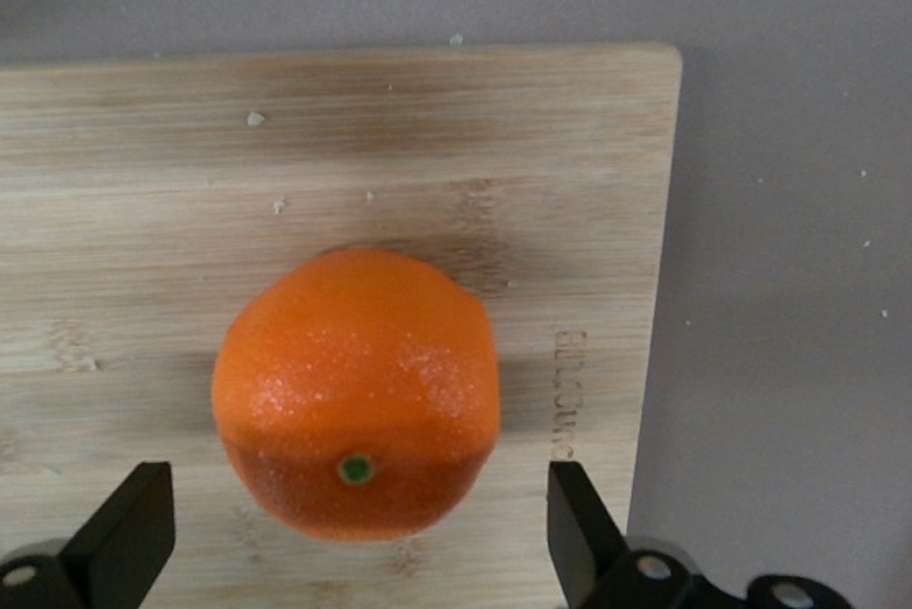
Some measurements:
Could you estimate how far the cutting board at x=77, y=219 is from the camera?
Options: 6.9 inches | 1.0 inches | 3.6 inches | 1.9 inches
6.9 inches
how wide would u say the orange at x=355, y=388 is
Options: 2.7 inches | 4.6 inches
2.7 inches
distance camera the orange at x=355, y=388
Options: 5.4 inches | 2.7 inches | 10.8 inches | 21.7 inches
5.4 inches
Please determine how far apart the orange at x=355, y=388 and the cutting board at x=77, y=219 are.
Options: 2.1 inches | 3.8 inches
3.8 inches
